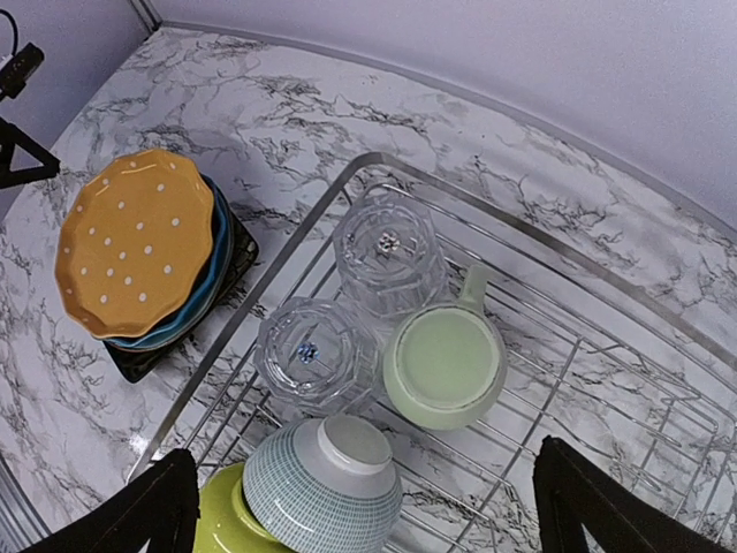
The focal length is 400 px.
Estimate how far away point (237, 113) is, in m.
0.458
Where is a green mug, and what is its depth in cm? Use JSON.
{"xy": [446, 354], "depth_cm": 19.8}
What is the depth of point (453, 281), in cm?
34.4
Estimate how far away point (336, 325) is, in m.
0.231
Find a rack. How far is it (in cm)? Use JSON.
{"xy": [613, 375], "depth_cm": 29.2}
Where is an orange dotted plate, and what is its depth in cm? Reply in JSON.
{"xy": [136, 235], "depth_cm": 34.8}
